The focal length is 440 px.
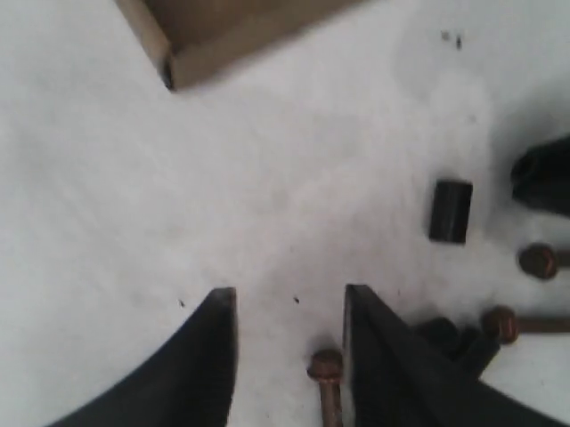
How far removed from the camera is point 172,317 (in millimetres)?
217

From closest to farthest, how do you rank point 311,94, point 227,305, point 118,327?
point 227,305, point 118,327, point 311,94

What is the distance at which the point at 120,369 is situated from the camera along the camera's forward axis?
0.209 metres

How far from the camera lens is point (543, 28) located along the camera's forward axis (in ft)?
0.945

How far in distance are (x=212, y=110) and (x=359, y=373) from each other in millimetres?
170

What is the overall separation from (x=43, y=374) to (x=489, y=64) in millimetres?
297

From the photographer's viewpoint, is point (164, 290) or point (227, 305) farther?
point (164, 290)

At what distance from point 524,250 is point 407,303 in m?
0.082

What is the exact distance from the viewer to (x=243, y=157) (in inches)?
9.23

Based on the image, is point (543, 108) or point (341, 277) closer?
point (341, 277)

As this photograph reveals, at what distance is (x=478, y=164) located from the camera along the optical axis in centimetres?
26.4

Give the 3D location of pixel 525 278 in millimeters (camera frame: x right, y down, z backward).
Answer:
(141, 50, -261)

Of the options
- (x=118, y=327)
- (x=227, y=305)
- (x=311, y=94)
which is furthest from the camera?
(x=311, y=94)

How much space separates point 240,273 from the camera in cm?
22.6

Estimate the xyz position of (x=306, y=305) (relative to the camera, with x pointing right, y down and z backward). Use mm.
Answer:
(11, 58, -231)

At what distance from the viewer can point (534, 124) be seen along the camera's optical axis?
10.88 inches

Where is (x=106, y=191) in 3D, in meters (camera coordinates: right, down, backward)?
(-0.088, -0.001, -0.218)

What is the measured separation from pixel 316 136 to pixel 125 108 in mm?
102

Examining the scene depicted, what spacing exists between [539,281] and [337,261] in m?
0.125

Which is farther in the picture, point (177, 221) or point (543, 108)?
point (543, 108)

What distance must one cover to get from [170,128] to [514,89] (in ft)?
0.689

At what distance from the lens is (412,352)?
0.081 metres

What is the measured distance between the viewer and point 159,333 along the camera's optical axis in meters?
0.215
